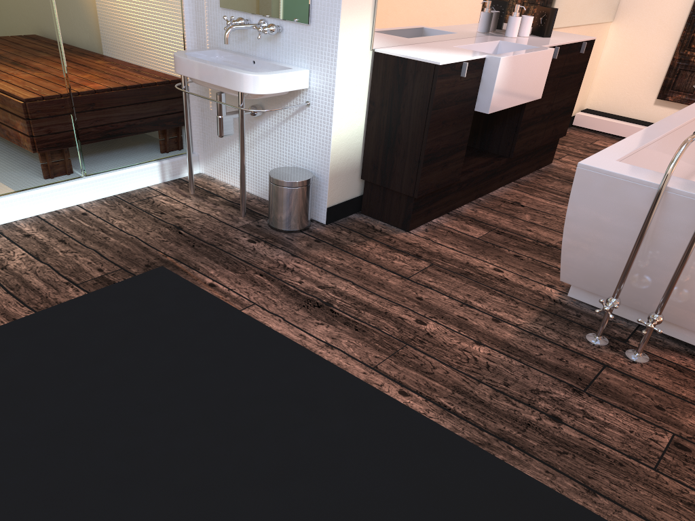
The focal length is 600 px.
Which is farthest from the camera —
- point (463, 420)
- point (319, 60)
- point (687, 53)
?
point (687, 53)

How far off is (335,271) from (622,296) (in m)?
1.20

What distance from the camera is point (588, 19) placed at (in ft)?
15.1

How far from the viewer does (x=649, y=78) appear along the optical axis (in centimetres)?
500

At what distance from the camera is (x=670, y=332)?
7.86ft

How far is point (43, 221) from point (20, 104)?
548 mm

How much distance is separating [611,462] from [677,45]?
4261 mm

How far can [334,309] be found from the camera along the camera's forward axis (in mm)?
2436

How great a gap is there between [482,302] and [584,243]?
47 cm

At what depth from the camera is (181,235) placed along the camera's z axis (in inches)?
115

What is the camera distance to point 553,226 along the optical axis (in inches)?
131

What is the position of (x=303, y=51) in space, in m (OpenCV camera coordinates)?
(-0.20, -1.08, 2.80)

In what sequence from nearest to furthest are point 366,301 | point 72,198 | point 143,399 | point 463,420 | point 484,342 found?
point 143,399 < point 463,420 < point 484,342 < point 366,301 < point 72,198

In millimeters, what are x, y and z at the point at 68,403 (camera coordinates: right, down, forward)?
(-349, 148, 751)

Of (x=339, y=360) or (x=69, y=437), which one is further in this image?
(x=339, y=360)

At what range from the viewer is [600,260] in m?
2.37

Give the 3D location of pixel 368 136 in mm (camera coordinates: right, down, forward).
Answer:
(108, -750, 3050)

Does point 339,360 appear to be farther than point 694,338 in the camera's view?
No

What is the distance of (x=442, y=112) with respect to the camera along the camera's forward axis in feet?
9.32

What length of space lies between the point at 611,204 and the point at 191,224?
1938 mm

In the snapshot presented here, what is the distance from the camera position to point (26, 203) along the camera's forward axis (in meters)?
2.92

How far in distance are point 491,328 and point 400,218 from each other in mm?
954

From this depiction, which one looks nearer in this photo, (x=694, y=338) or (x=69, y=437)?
(x=69, y=437)
